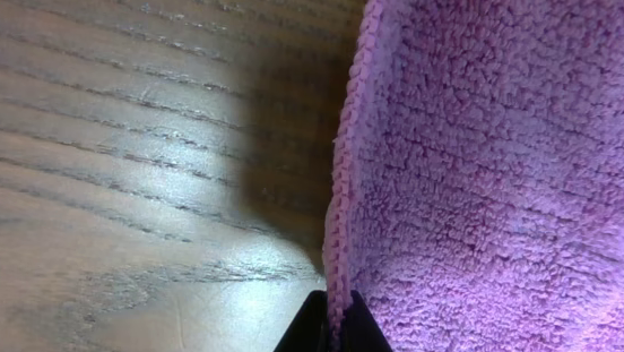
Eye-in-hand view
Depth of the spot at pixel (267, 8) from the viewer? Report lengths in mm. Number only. 81
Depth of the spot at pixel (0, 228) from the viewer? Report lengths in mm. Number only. 99
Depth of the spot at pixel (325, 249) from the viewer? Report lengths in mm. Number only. 100
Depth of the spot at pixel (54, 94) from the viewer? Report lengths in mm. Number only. 87
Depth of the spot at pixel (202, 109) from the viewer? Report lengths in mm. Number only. 89
